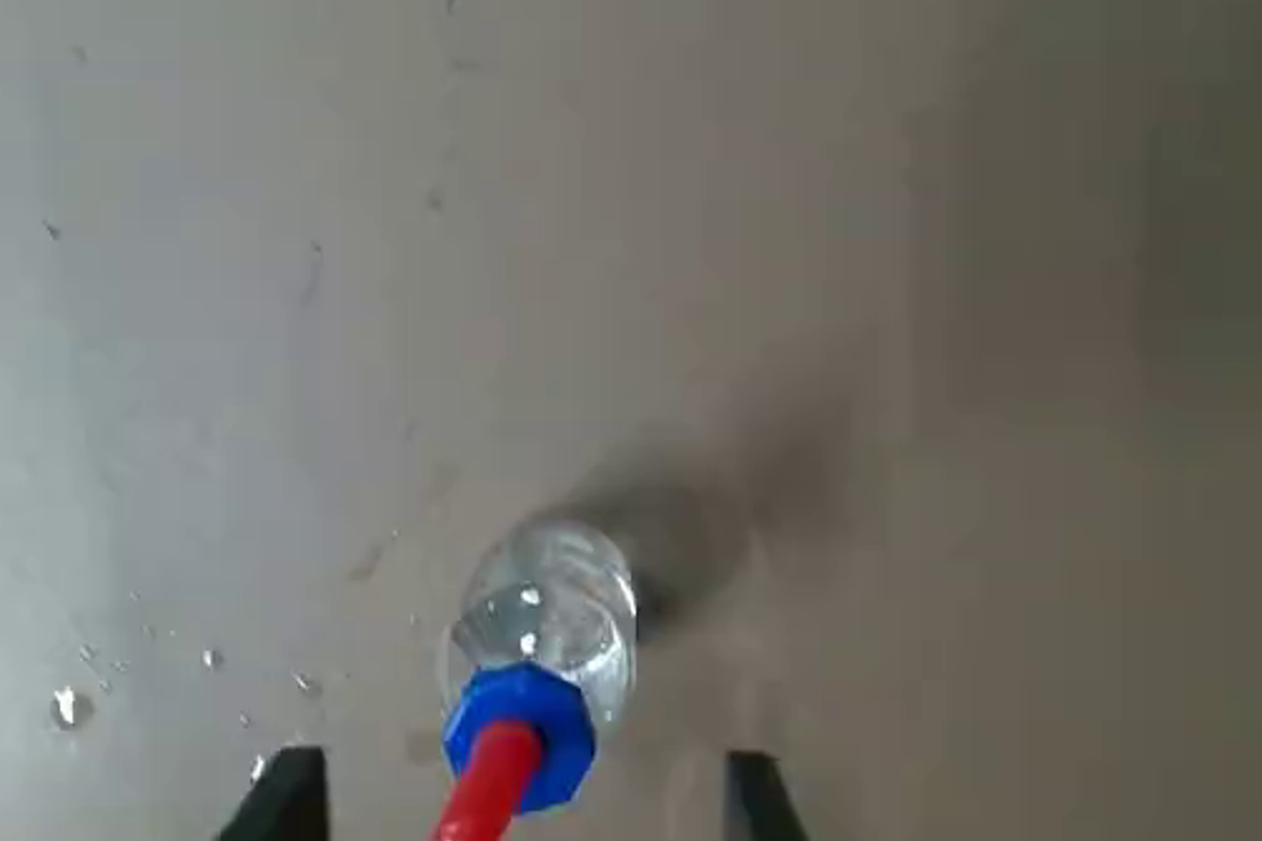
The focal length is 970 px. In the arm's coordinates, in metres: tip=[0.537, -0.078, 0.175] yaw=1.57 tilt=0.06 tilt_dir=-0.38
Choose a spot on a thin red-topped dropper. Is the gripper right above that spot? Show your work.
Thin red-topped dropper: at (507, 754)
Spot straight below the gripper: (569, 541)
Offset right in the picture ~ -0.010 m
Offset up in the picture ~ -0.023 m
Picture right, in the arm's axes = (cos(yaw), sin(yaw)) = (cos(1.57), sin(1.57)) = (0.001, 1.000)
Picture up, in the arm's axes = (-sin(yaw), cos(yaw)) = (-1.000, 0.001)
Move = offset right * picture right + offset up * picture up = -0.010 * (0.001, 1.000) + (-0.023) * (-1.000, 0.001) = (0.023, -0.010) m
Target = tip + move = (0.537, -0.078) + (0.023, -0.010) = (0.560, -0.088) m
Length of the move = sqrt(0.023**2 + (-0.010)**2) = 0.025 m
Lined up (within 0.02 m)? 0.025 >= 0.02, so no
